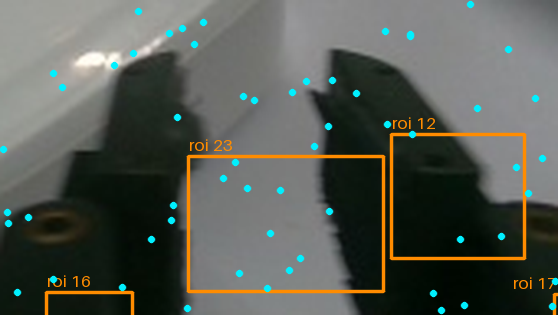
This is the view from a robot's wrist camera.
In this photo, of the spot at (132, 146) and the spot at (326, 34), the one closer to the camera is the spot at (132, 146).
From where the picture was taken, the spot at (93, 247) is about 68 mm away.
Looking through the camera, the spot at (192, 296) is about 174 mm away.
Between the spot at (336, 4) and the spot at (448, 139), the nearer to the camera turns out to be the spot at (448, 139).
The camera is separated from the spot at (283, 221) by 182 mm.
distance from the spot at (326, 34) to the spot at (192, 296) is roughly 83 mm
